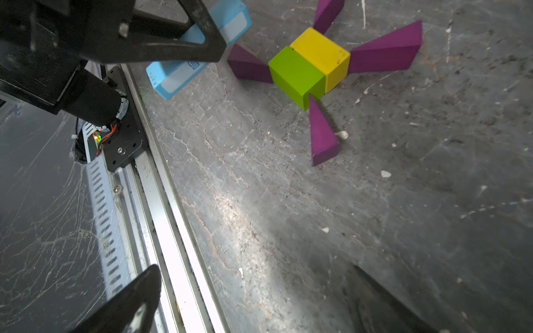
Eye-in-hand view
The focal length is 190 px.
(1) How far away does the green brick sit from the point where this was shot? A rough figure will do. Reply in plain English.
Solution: The depth is 19 cm.
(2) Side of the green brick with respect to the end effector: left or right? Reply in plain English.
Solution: Pretty sure it's right.
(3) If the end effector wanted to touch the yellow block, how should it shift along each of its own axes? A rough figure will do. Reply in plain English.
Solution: Approximately 7 cm right, 10 cm up and 15 cm forward.
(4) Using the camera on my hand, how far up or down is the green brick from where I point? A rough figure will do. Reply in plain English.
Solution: Shift 8 cm up to line up.
